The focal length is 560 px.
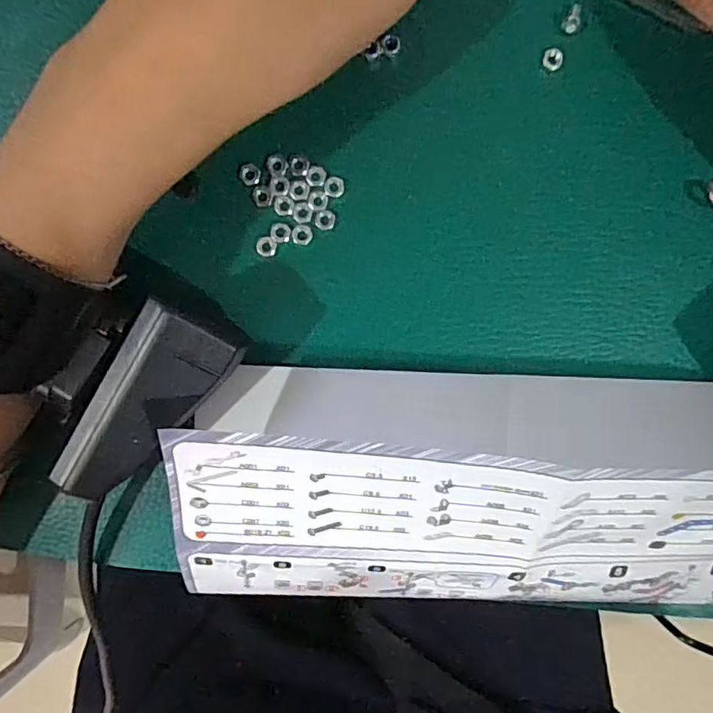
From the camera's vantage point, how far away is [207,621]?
0.34 metres

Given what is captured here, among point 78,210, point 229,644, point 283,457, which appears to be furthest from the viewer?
point 229,644

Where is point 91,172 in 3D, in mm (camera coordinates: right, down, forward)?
(-64, -44, 135)

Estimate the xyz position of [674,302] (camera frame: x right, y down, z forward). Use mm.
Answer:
(117, -20, 210)

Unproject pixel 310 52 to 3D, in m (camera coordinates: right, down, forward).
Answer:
(-0.012, -0.077, 0.144)

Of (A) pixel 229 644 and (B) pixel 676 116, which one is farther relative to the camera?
(A) pixel 229 644

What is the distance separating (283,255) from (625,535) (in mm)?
147

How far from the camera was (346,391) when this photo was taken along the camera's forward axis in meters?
0.20

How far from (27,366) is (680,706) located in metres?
0.63

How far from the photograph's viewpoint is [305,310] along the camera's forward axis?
20.0 centimetres

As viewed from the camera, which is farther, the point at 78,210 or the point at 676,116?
the point at 676,116

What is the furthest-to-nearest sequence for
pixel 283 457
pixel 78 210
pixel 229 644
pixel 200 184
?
pixel 229 644
pixel 200 184
pixel 283 457
pixel 78 210

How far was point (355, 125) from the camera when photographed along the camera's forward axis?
0.20 meters

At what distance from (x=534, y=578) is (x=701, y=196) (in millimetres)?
150

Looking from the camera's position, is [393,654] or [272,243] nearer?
[272,243]

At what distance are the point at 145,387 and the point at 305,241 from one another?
0.248ft

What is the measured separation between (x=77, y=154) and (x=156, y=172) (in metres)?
0.02

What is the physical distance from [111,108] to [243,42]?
35 millimetres

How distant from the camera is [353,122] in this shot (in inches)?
7.75

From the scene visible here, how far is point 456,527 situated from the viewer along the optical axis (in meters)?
0.18

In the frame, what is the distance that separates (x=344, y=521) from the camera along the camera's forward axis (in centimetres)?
17.5

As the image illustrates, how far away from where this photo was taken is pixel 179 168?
147mm

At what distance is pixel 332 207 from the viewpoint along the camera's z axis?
0.20 metres
